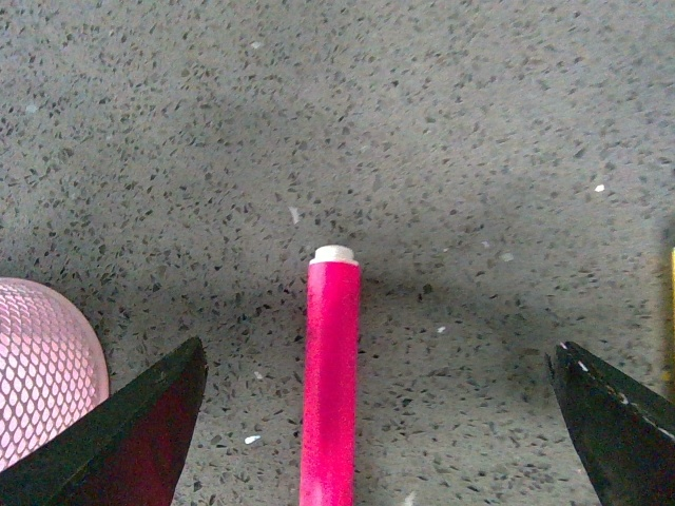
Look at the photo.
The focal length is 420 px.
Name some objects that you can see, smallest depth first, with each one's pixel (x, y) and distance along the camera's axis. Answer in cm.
pink marker: [327, 459], 12.2 cm
pink mesh ball: [53, 368], 12.2 cm

